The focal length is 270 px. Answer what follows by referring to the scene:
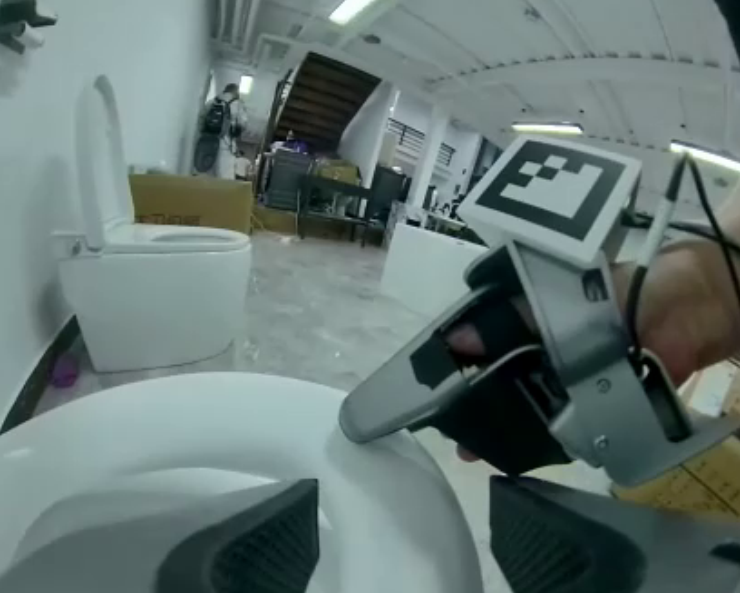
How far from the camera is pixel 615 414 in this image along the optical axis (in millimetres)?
82

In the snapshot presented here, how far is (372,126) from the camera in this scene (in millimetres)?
4545

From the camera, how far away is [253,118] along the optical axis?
15.151 ft

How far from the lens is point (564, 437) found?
0.09 metres

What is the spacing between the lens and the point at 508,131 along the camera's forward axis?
171.37 inches

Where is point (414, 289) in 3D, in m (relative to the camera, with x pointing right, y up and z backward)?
(0.354, 0.063, -2.169)

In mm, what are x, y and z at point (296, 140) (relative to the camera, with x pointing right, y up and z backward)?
(-1297, 2707, -4510)

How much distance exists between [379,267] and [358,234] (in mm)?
1551

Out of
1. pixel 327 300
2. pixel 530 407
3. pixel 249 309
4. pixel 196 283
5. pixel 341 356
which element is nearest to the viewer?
pixel 530 407

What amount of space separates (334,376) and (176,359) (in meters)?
0.62

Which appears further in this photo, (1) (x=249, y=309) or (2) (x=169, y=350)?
(1) (x=249, y=309)

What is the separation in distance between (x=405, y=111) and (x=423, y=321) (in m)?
4.80

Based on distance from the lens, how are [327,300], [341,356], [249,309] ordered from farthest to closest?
[327,300], [249,309], [341,356]

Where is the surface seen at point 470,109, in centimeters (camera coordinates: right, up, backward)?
(161.0, 328.5, -413.9)

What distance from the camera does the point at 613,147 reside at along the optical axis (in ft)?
9.72

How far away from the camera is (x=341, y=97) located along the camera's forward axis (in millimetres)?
4360

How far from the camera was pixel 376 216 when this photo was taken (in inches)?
184.40

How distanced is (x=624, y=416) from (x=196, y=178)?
1.70 m

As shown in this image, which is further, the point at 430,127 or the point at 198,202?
the point at 430,127

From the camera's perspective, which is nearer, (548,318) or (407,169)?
(548,318)

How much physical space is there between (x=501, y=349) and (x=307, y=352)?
1.17 meters

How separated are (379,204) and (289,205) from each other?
150.3cm

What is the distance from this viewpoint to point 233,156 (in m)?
3.35
